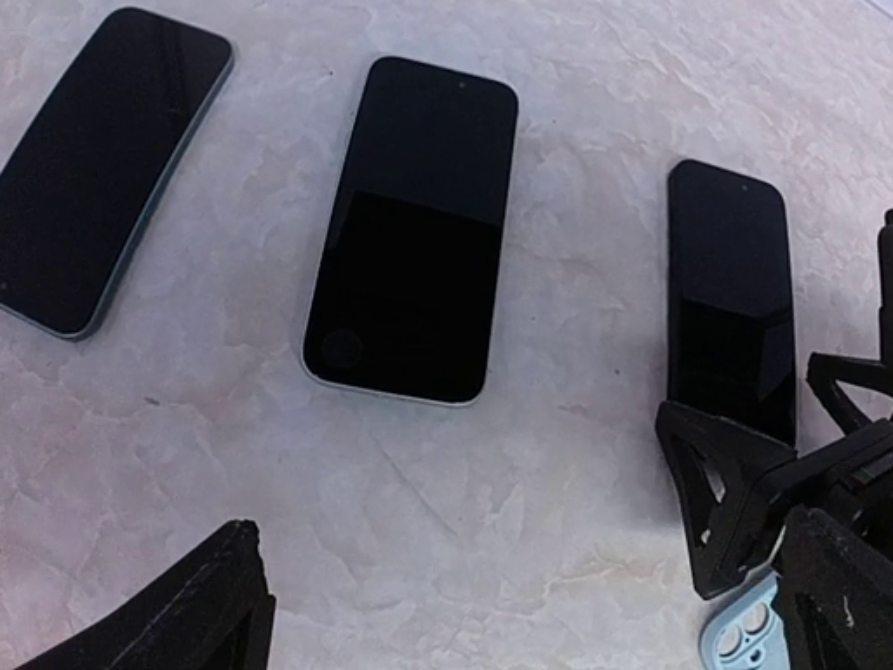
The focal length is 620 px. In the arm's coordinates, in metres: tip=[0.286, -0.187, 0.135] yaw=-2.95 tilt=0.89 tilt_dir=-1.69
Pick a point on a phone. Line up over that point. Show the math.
Phone: pixel (54, 234)
Going straight down, the gripper lands at: (398, 518)
Gap right in the image ≈ -0.142 m
Gap up in the image ≈ 0.093 m
Image right, in the arm's axes = (cos(yaw), sin(yaw)) = (cos(-2.95), sin(-2.95)) = (-0.982, -0.190)
Image up, in the arm's axes = (-sin(yaw), cos(yaw)) = (0.190, -0.982)
Move = gap right · image right + gap up · image up = -0.142 · (-0.982, -0.190) + 0.093 · (0.190, -0.982) = (0.157, -0.064) m
Goal = tip + move = (0.286, -0.187) + (0.157, -0.064) = (0.443, -0.251) m
Distance to move = √(0.157² + (-0.064)²) = 0.170 m
Lined up before moving (within 0.02 m)? 0.170 ≥ 0.02, so no
